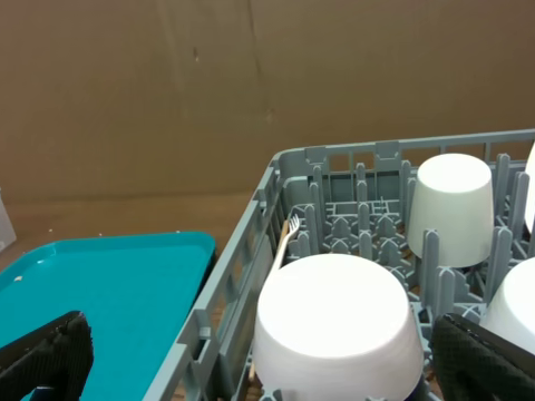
How far does the hand need to go straight ahead to be even with the grey rack at (243, 262), in centimetres? Format: JSON
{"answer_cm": 20.1}
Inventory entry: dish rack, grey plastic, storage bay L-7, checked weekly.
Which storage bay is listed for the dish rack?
Bay L-7
left or right of the gripper, the grey rack at (243, 262)? Format: JSON
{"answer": "left"}
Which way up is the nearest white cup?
It is upside down in the rack.
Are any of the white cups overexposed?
Yes, their upturned bases are washed out by bright light.
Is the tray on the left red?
No, it's teal.
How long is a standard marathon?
About 42.2 kilometres
